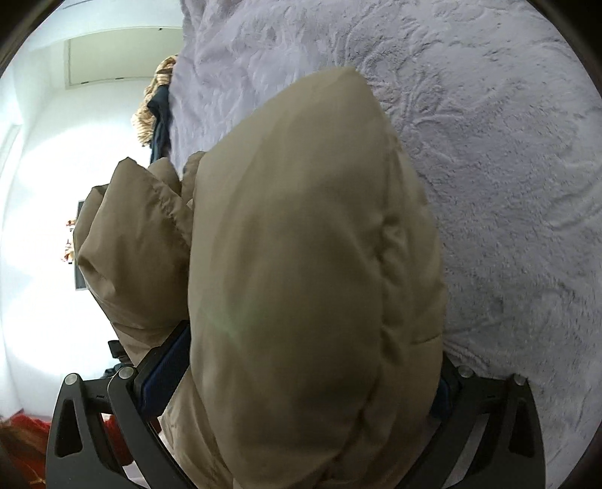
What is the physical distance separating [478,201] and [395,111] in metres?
0.054

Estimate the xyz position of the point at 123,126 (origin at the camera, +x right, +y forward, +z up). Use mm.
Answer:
(-1718, 1558, 1306)

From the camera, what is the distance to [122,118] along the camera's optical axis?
1.555 meters

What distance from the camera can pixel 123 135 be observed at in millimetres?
1554

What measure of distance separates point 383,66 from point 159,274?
0.144 m

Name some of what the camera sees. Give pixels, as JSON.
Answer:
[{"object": "jacket", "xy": [301, 263]}]

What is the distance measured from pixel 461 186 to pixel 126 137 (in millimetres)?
2529

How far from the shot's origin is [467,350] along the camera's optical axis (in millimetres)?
68

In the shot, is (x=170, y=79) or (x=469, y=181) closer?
(x=469, y=181)

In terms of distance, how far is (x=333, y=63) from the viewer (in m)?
0.105

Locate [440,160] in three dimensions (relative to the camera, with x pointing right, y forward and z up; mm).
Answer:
(56, 71, 37)

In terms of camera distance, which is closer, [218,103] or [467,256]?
[467,256]

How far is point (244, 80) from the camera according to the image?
8.91 inches

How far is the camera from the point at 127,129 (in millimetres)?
1586

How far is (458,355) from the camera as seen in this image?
0.072m

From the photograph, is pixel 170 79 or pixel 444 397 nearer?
pixel 444 397

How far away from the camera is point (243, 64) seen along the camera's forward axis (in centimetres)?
22.5
